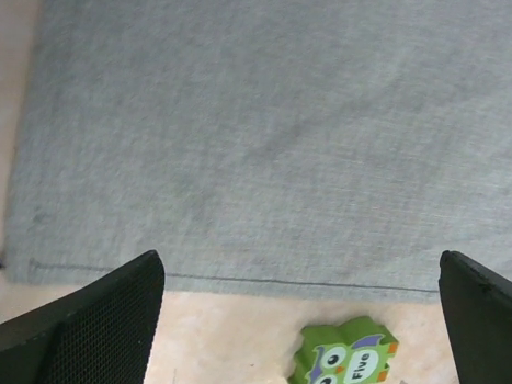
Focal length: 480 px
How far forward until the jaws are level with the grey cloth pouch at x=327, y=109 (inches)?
4.4 inches
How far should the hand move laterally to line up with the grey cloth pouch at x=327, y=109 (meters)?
right 0.013 meters
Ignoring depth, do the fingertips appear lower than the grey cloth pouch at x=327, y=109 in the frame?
yes
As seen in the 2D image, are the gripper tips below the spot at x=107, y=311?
no
